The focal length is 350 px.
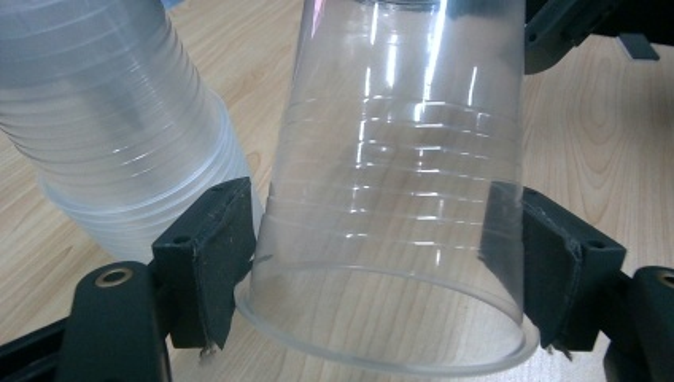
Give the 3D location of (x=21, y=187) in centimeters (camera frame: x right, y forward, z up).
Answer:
(-22.9, 24.8, 0.3)

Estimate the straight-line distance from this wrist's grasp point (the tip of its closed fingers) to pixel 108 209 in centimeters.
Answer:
8.6

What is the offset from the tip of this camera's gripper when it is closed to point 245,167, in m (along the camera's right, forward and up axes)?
(-0.052, 0.045, 0.018)

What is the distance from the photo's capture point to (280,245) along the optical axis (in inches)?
3.10

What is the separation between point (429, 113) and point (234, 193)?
0.175ft

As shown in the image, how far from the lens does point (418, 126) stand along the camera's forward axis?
0.231 ft

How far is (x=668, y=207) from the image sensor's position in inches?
8.20

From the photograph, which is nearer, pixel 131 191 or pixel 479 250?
pixel 479 250

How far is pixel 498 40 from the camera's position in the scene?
7.5 centimetres

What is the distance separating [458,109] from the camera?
2.79 inches

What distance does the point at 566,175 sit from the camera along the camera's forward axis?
8.98 inches

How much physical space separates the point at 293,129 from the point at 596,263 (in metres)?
0.067

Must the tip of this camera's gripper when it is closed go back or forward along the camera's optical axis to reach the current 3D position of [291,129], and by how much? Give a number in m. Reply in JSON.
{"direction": "back", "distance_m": 0.031}

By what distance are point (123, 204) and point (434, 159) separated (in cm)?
10.2

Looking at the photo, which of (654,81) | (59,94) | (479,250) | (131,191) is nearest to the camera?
(479,250)

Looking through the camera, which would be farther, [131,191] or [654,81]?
[654,81]

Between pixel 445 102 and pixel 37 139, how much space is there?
0.111 meters

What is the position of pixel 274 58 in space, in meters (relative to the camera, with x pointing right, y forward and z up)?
(-0.062, 0.341, 0.132)

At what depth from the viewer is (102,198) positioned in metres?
0.112

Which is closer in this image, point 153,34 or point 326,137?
point 326,137

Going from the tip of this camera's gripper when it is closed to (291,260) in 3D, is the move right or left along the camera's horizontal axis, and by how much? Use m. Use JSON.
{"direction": "left", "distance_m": 0.020}

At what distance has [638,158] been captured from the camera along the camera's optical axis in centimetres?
23.4

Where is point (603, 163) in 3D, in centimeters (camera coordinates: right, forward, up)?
(18.1, 23.3, 1.9)

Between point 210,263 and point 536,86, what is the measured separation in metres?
0.310

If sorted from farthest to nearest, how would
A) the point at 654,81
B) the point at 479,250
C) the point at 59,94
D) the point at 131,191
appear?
the point at 654,81
the point at 131,191
the point at 59,94
the point at 479,250

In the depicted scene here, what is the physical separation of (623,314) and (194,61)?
37.8cm

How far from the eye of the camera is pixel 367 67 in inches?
2.87
